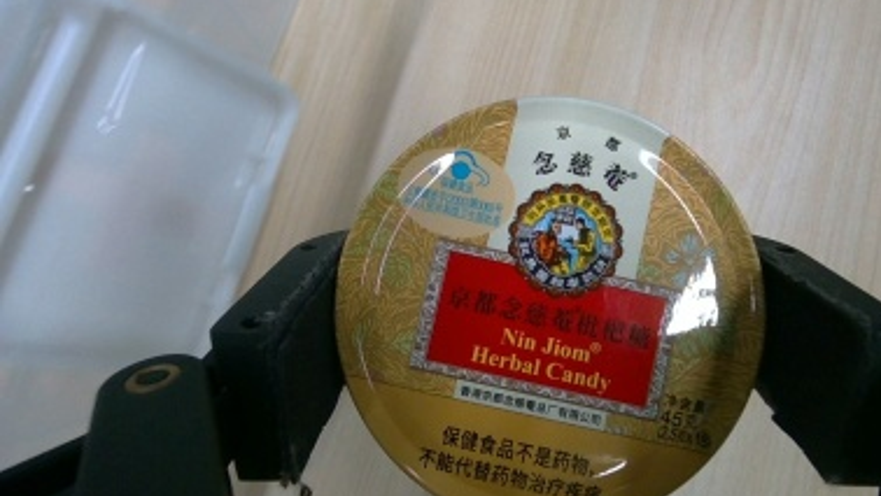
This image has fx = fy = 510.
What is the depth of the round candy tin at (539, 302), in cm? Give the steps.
True span ≈ 6.7 cm
Edges: (339, 302), (760, 302)
Span in the image = 760 - 339 = 421 px
Depth = focal length * true span / span in the image = 510 * 6.7 / 421 = 8.1 cm
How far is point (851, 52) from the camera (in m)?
0.186
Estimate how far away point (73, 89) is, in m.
0.091
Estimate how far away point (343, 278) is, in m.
0.081
